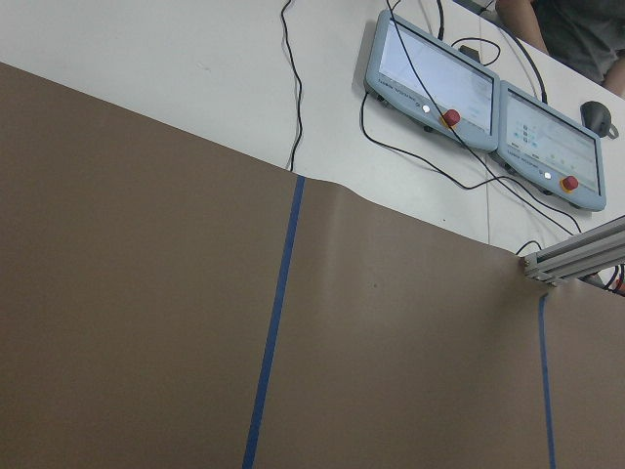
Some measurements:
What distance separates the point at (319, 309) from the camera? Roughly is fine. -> I'd say 517 mm.
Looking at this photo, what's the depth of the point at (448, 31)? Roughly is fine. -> It's roughly 1009 mm from the lens.
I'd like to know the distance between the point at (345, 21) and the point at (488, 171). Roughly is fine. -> Straight line: 404 mm.
